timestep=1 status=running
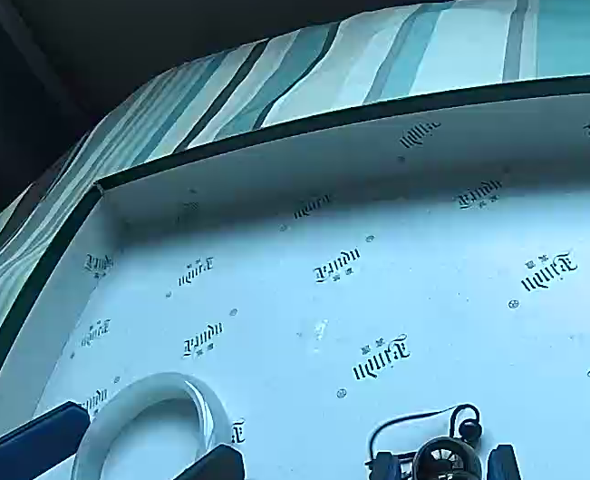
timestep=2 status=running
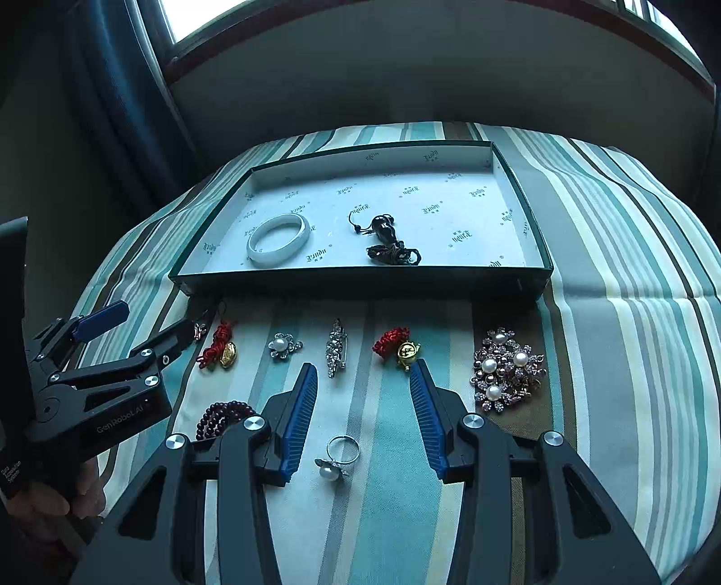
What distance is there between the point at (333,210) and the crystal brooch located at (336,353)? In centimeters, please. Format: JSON {"value_cm": 17}
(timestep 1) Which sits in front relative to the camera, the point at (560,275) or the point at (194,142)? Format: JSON {"value": "point at (560,275)"}
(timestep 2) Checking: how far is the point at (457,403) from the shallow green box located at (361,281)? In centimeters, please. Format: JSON {"value_cm": 12}
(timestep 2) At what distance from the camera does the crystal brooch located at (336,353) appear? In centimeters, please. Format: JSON {"value_cm": 17}
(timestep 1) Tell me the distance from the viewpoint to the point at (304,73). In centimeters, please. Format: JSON {"value_cm": 39}
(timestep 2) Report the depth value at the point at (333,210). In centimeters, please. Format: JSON {"value_cm": 28}
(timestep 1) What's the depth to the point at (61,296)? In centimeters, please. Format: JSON {"value_cm": 26}
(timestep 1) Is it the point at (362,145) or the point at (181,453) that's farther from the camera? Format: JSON {"value": "point at (362,145)"}
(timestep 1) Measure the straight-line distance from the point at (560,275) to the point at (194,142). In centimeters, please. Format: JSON {"value_cm": 30}
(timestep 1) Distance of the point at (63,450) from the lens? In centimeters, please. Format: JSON {"value_cm": 18}
